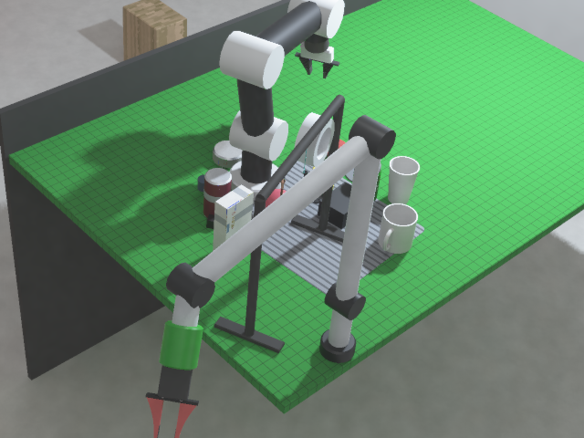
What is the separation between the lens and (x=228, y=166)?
109.33 inches

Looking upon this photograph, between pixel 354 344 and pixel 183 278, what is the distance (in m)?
0.568

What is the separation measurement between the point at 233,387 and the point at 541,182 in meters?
1.189

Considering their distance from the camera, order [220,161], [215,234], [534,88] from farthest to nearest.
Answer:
[534,88]
[220,161]
[215,234]

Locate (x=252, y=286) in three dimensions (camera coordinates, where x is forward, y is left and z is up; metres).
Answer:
(2.222, 0.084, -0.143)

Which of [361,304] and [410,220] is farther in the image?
[410,220]

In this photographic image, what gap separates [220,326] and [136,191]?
20.51 inches

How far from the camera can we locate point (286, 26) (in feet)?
8.257

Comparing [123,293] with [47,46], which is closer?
[123,293]

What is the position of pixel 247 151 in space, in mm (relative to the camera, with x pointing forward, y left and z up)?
(2636, 111, 168)

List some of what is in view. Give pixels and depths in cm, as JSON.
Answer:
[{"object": "box", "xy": [232, 213], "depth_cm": 242.6}]

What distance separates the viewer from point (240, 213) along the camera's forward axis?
2455 millimetres

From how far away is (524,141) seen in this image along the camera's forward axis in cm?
299.1

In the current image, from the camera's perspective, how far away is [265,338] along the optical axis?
7.609 feet

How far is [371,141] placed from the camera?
191.5 cm

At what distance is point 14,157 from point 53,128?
136 mm

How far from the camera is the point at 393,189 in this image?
8.850 feet

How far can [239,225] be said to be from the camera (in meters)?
2.478
